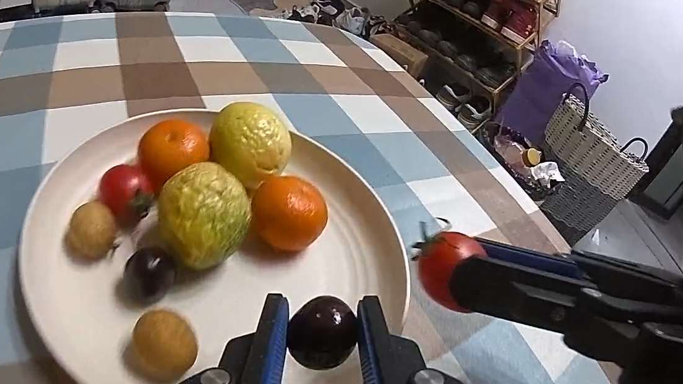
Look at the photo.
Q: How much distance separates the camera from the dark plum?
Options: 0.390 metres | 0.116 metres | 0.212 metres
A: 0.116 metres
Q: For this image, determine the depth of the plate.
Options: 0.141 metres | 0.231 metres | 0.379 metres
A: 0.231 metres
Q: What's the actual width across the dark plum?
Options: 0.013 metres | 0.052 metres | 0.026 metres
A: 0.026 metres
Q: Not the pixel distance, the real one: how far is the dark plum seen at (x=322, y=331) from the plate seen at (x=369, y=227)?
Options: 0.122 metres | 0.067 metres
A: 0.122 metres
